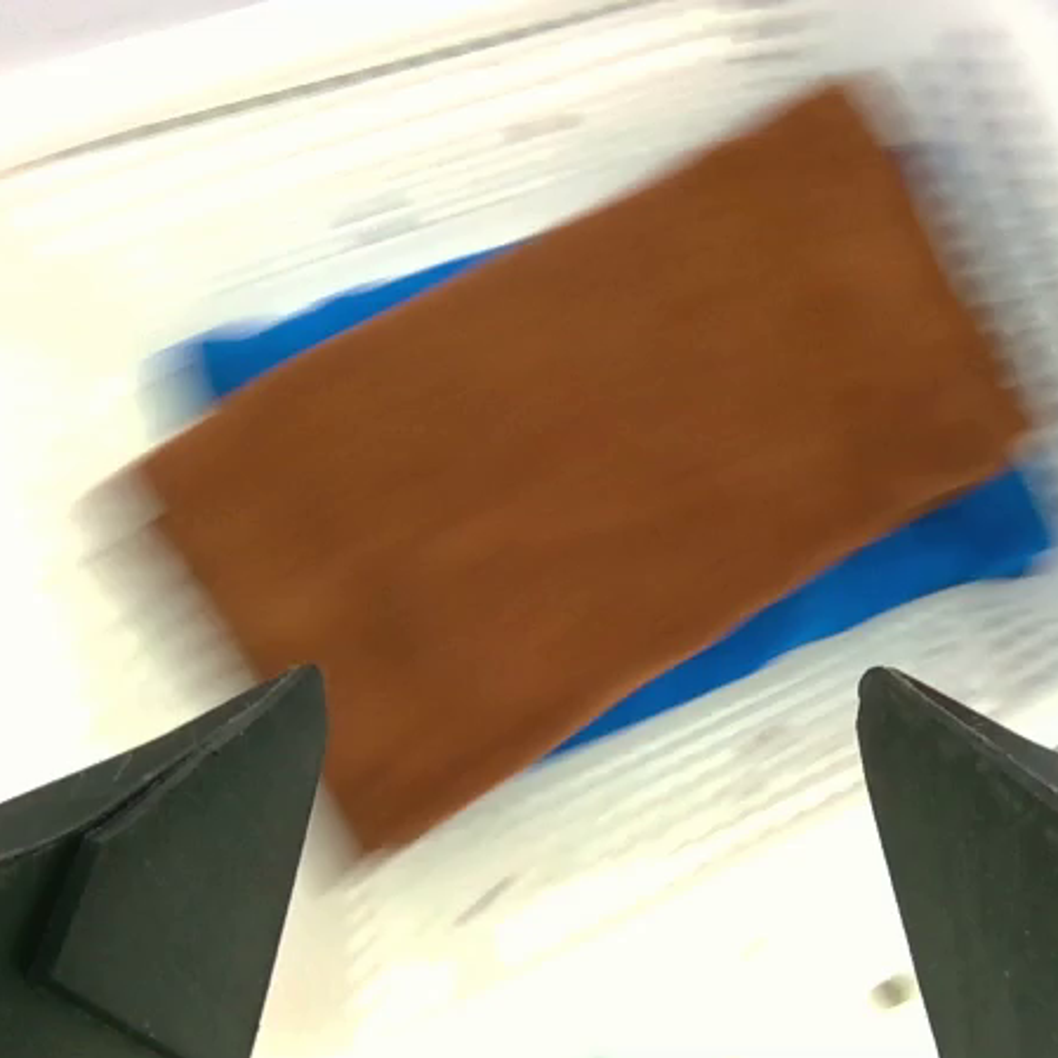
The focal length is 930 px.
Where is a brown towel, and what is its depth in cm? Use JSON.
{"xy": [524, 488], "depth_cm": 31.2}
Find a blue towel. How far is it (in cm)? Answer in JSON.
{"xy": [986, 536], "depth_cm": 33.5}
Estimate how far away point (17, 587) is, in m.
0.309
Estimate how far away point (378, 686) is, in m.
0.295
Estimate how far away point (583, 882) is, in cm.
34.6
